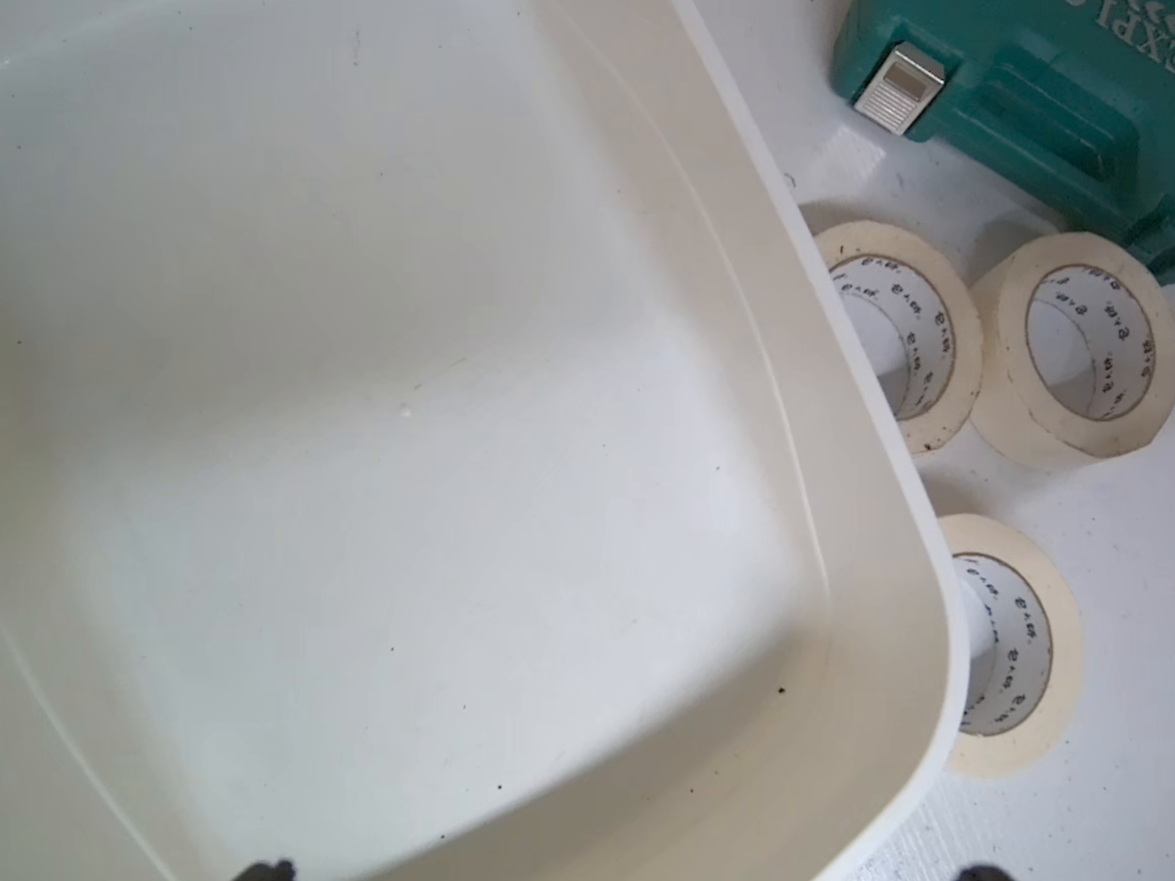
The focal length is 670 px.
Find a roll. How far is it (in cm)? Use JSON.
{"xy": [1080, 324], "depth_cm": 39.1}
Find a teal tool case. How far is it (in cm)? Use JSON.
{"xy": [1086, 48], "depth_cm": 35.3}
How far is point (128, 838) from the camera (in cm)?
23.6
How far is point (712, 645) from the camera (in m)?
0.32
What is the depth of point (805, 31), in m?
0.38
